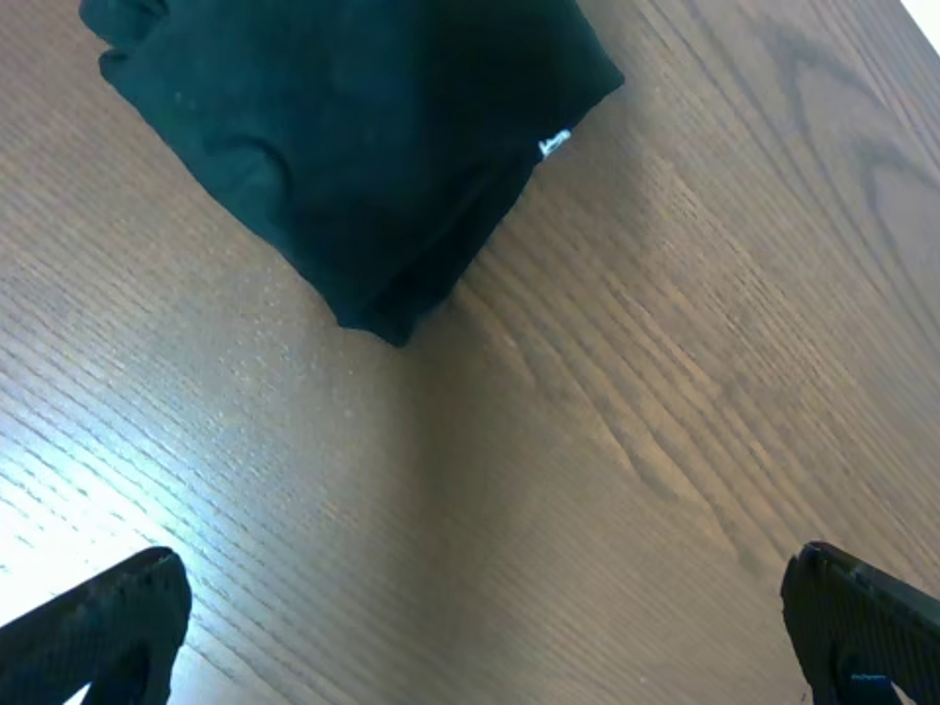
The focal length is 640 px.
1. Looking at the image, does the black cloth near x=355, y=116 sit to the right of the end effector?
No
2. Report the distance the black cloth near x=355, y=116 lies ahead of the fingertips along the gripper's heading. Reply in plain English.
The approach-axis offset between the TCP and the black cloth near x=355, y=116 is 197 mm.
